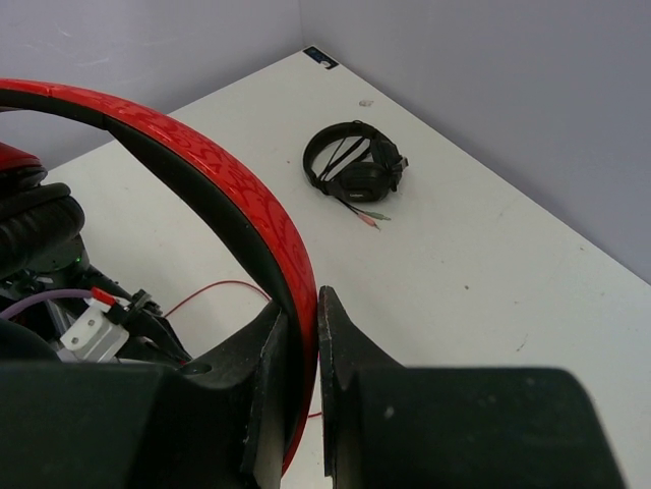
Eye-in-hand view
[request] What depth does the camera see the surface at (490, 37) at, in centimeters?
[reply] approximately 60.3 cm
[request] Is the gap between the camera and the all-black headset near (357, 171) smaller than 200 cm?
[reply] yes
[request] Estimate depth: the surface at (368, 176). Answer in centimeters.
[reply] approximately 66.2 cm
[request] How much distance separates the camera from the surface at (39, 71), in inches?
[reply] approximately 28.3 in
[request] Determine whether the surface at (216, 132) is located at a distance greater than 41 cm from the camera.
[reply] yes
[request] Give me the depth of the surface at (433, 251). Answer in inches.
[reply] approximately 25.7 in
